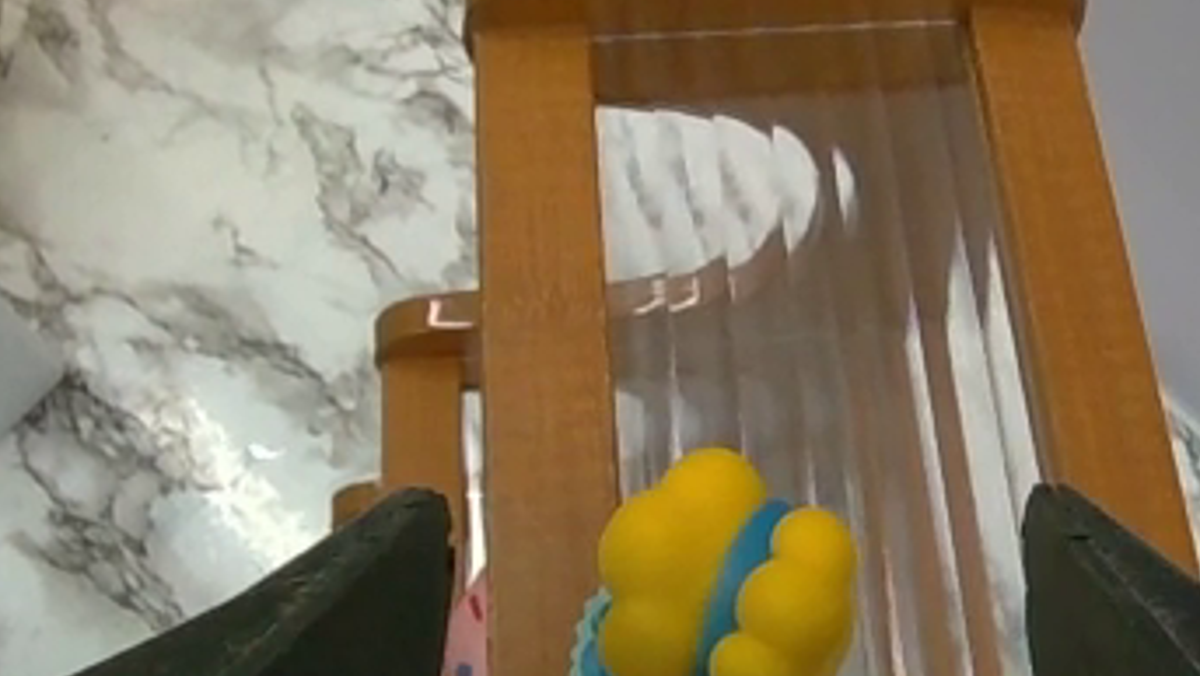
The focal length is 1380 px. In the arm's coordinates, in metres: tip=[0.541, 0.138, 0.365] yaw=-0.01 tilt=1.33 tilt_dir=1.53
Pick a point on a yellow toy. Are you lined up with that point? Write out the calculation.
Yellow toy: pixel (722, 618)
Where the gripper would land if it went straight down: (733, 520)
Error right in the image ≈ -0.001 m
Error up in the image ≈ -0.010 m
Image right, in the arm's axes = (cos(yaw), sin(yaw)) = (cos(-0.01), sin(-0.01)) = (1.000, -0.010)
Image up, in the arm's axes = (-sin(yaw), cos(yaw)) = (0.010, 1.000)
Move = error right × image right + error up × image up = -0.001 × (1.000, -0.010) + (-0.010) × (0.010, 1.000) = (-0.001, -0.010) m
Goal = tip + move = (0.541, 0.138) + (-0.001, -0.010) = (0.540, 0.128) m
Distance to move = √((-0.001)² + (-0.010)²) = 0.010 m
Lined up (within 0.02 m)? 0.010 < 0.02, so yes
